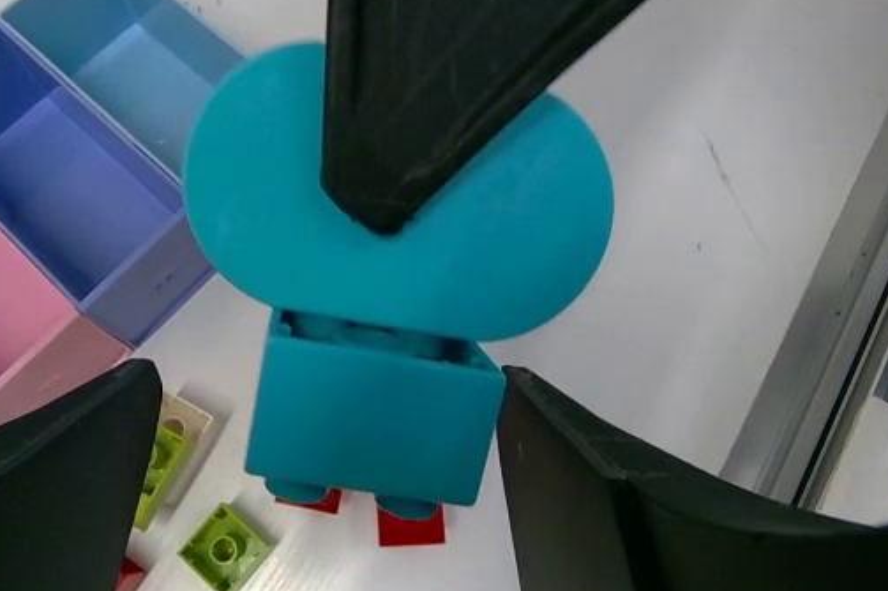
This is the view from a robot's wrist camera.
Q: Cropping away the half of the image with the blue bin at pixel (140, 55), which half would be kept, right or left?
(A) left (B) right
A: B
Q: Relative to the green brick at pixel (226, 549), is the camera's pointing error a rightward one?
(A) no (B) yes
A: B
Q: A gripper heading camera-right to come level with the green brick at pixel (226, 549) halts here. Which error is this, stopped short or overshot?
(A) stopped short (B) overshot
A: B
Q: Suppose the blue bin at pixel (140, 55) gets bumped leftward in the photo. Does that move it toward the centre?
(A) no (B) yes
A: A
